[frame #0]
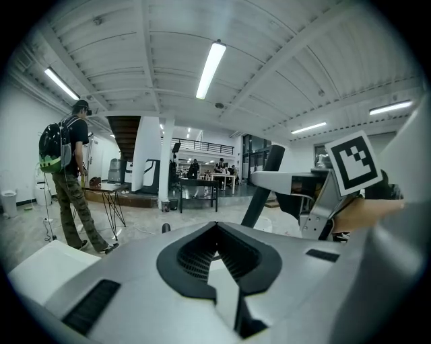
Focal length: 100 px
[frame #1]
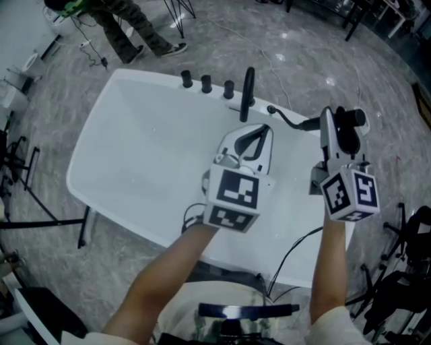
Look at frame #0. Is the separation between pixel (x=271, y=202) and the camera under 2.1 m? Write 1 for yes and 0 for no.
0

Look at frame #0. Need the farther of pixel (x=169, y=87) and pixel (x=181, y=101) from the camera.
Pixel (x=181, y=101).

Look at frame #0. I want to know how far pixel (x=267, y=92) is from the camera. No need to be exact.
1.7 m.

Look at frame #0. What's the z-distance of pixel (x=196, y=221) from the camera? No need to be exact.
2.1 m.

